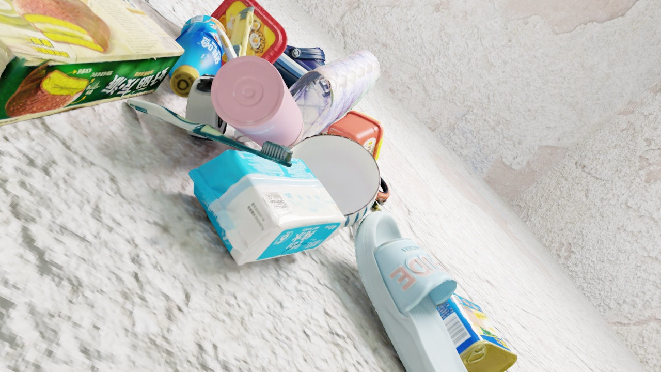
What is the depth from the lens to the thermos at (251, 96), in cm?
50.7
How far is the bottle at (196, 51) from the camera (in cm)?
59.5
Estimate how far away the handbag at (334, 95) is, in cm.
74.8
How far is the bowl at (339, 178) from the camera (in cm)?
55.9
